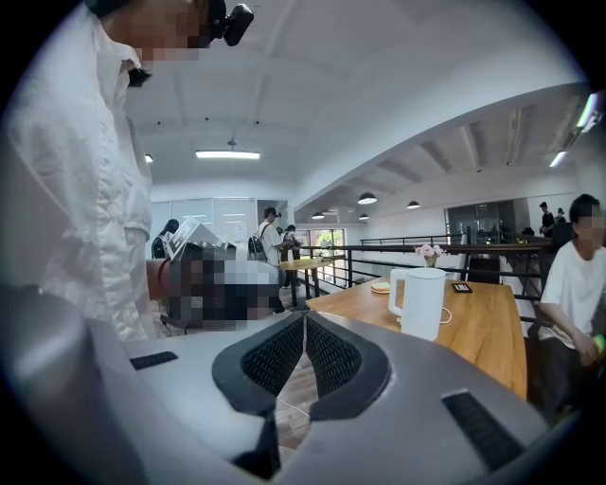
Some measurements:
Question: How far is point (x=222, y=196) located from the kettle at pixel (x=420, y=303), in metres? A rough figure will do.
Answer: ~4.04 metres.

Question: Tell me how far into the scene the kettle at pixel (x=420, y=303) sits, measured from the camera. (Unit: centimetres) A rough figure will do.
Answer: ~37 centimetres.

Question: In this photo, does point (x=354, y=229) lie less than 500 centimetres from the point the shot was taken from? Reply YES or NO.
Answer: NO.

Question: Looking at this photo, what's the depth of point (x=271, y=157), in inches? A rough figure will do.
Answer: ~145 inches.

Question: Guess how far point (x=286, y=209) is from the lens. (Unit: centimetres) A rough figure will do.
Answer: ~412 centimetres.

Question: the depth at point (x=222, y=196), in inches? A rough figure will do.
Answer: ~129 inches.

